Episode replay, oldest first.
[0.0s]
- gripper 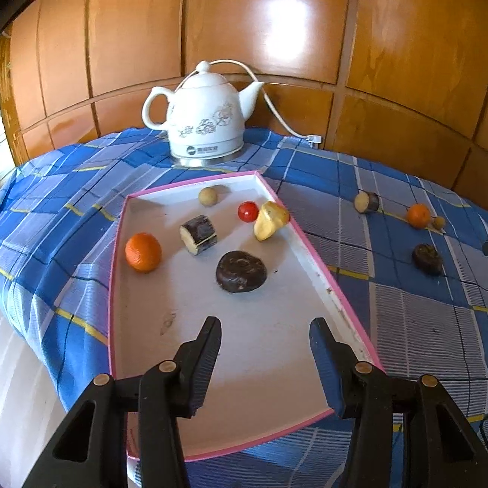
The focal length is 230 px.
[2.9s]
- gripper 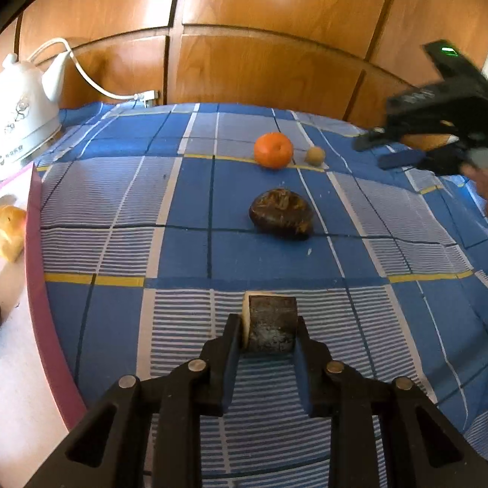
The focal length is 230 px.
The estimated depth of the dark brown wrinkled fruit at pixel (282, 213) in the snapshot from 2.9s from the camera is 6.3 inches.
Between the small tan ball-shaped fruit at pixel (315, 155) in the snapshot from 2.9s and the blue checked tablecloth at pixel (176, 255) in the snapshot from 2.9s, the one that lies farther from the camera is the small tan ball-shaped fruit.
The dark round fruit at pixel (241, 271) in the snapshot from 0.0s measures 1.8 inches across.
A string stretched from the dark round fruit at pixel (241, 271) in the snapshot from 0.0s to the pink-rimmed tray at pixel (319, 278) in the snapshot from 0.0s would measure 2.8 inches.
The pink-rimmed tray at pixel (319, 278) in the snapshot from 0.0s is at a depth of 8.3 inches.
